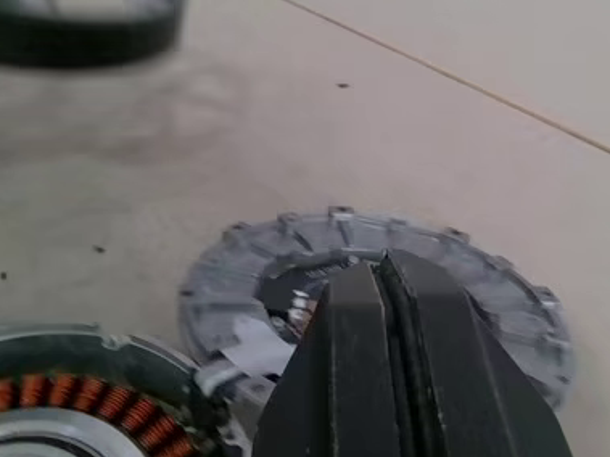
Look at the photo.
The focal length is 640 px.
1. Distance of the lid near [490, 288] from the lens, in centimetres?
14.5 cm
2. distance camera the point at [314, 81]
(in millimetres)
244 mm
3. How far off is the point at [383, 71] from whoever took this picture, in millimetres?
247 mm
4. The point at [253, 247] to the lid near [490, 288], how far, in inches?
2.3 in
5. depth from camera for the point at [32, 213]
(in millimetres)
195 mm
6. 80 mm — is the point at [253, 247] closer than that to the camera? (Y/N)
N
